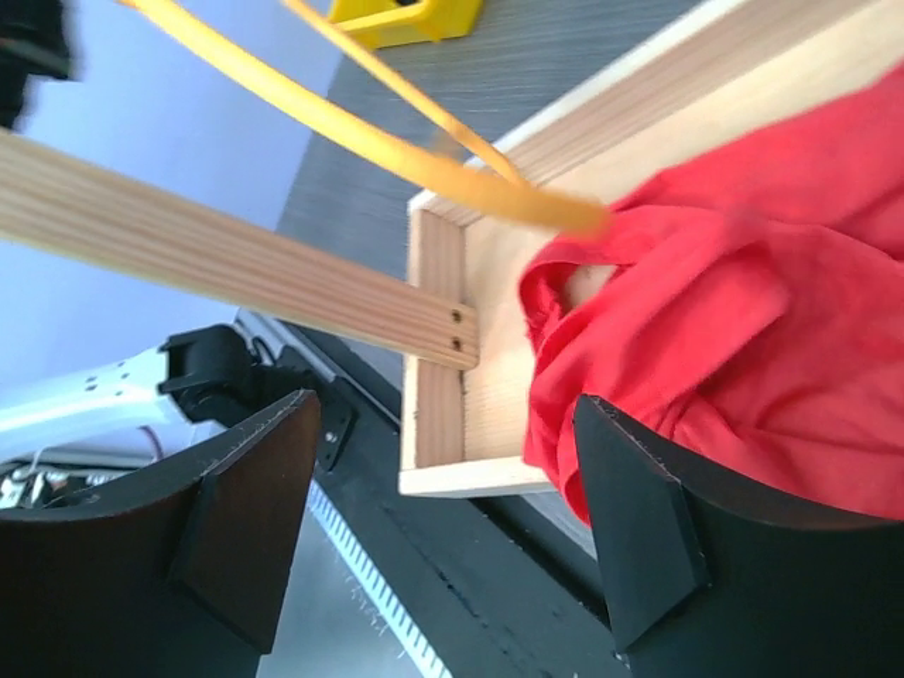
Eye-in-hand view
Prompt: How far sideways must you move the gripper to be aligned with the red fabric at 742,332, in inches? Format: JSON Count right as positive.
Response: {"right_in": 4.9}

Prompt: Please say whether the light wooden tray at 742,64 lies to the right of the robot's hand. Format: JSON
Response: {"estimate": true}

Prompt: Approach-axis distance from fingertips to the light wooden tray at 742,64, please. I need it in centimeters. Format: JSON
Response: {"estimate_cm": 22.4}

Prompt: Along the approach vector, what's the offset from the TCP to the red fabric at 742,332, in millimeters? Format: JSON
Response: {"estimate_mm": 69}

